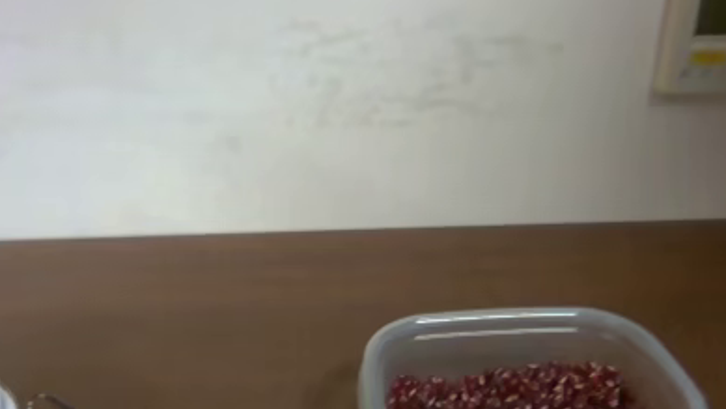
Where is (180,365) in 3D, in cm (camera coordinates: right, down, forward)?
(-13.0, 11.5, 43.0)

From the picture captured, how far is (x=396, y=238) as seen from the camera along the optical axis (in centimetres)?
62.3

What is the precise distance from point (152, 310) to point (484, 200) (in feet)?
1.129

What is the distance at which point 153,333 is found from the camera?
18.46 inches

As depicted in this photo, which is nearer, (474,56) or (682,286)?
(682,286)

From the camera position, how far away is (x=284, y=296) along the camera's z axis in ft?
1.696

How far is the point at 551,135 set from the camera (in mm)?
614

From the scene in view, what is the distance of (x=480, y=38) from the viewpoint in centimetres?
57.6

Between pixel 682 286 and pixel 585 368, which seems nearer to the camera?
pixel 585 368

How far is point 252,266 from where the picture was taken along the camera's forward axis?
570 millimetres

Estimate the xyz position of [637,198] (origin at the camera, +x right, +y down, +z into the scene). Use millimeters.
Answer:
(296, -6, 643)

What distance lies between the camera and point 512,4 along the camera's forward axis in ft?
1.857

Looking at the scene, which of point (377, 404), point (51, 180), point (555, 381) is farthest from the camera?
point (51, 180)

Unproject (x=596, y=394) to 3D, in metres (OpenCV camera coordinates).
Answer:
(0.128, 0.104, 0.323)

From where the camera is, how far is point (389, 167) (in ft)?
2.032

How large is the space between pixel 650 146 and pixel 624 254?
4.92 inches

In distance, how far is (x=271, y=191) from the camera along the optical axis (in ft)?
2.052

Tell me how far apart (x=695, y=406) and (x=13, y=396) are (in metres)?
0.409

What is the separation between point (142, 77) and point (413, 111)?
0.847 feet

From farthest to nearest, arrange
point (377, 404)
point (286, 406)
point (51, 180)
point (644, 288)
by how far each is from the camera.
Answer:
point (51, 180), point (644, 288), point (286, 406), point (377, 404)

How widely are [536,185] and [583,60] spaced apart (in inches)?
5.20

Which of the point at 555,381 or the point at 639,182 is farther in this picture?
the point at 639,182

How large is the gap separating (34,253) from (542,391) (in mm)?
508
